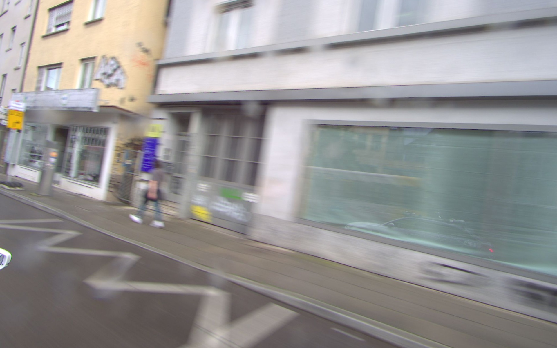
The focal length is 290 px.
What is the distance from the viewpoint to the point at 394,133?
5360mm

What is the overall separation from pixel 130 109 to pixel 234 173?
582 centimetres

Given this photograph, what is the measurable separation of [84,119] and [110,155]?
2603mm

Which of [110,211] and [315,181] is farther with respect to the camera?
[110,211]

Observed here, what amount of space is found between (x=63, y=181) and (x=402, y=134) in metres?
13.1

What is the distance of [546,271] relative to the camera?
4.11 metres

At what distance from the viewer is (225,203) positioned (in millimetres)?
7645

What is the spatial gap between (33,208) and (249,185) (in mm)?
6185

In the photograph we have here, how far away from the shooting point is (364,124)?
5598 millimetres

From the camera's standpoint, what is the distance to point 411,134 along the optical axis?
5.24m

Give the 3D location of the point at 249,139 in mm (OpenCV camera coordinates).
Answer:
(-788, -1057, 7457)

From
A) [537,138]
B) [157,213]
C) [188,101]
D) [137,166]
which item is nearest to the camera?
[537,138]

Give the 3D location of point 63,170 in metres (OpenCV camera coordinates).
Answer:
(-10.39, -0.55, 13.73)

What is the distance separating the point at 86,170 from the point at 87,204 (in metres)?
4.33

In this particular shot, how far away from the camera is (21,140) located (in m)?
14.7

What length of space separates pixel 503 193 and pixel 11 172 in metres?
20.6

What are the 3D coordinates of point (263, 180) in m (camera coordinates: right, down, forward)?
(-0.37, -0.03, 6.70)

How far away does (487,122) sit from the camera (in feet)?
15.1

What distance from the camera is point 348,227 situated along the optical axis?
5678 millimetres

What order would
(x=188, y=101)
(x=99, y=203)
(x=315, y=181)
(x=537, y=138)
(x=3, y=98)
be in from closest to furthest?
1. (x=537, y=138)
2. (x=315, y=181)
3. (x=188, y=101)
4. (x=99, y=203)
5. (x=3, y=98)

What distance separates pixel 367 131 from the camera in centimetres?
562

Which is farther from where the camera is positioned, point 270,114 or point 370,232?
point 270,114

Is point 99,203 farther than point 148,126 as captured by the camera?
Yes
